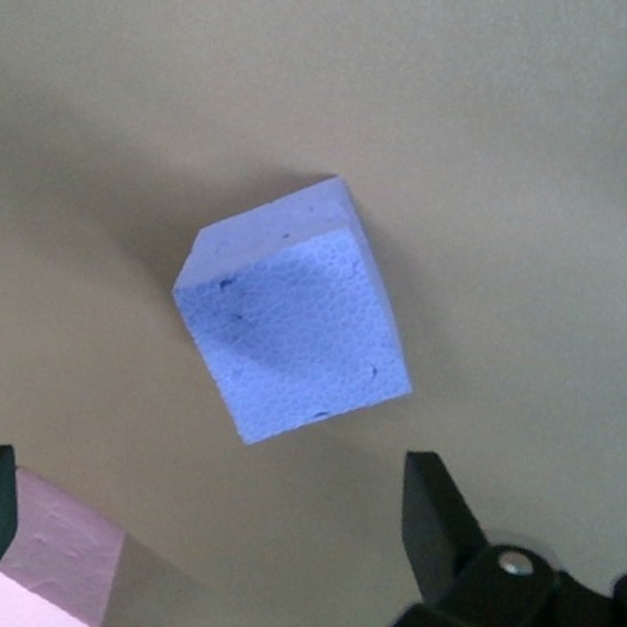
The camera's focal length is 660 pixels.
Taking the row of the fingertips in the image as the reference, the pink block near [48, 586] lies below it.
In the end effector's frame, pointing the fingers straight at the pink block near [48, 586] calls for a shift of 7.0 cm left and 8.4 cm down.
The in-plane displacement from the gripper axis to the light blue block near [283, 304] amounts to 2.0 cm right and 3.8 cm up.
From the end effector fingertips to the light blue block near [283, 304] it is 5.8 cm.
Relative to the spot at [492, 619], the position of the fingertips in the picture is higher.
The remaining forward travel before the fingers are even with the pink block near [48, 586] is 8.7 cm.
